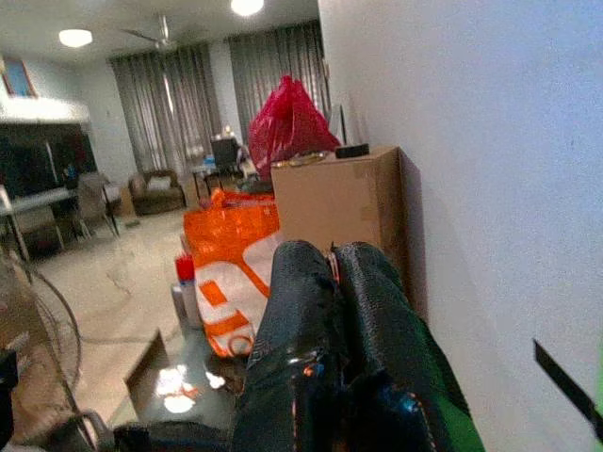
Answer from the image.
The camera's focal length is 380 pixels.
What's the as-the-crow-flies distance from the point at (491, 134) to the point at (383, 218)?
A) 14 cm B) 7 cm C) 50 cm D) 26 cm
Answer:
D) 26 cm
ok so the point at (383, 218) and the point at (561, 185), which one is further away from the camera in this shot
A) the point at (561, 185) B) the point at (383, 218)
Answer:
B) the point at (383, 218)
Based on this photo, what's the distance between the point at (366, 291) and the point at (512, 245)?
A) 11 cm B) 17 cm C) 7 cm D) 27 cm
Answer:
D) 27 cm
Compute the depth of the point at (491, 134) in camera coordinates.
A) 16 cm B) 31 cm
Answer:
B) 31 cm
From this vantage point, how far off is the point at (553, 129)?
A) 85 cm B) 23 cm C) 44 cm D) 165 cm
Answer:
B) 23 cm
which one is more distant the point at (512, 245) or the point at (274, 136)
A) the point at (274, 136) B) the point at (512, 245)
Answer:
A) the point at (274, 136)
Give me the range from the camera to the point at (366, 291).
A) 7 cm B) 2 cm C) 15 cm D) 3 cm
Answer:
A) 7 cm
